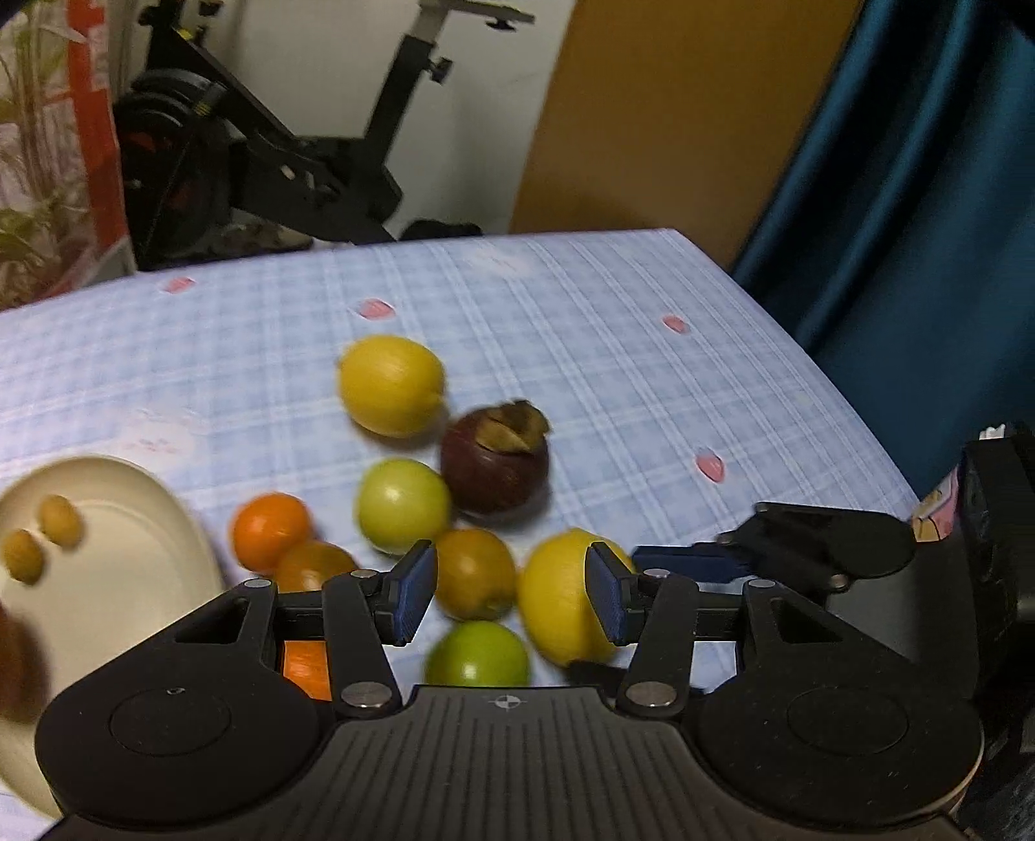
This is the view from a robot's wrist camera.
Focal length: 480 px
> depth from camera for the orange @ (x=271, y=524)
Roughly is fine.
18cm
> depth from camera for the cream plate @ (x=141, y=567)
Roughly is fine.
16cm
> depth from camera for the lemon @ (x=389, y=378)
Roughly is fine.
22cm
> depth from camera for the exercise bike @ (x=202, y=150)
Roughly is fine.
73cm
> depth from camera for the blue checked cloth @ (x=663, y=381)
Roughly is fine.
32cm
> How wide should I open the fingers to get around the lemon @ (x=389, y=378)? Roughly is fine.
5cm
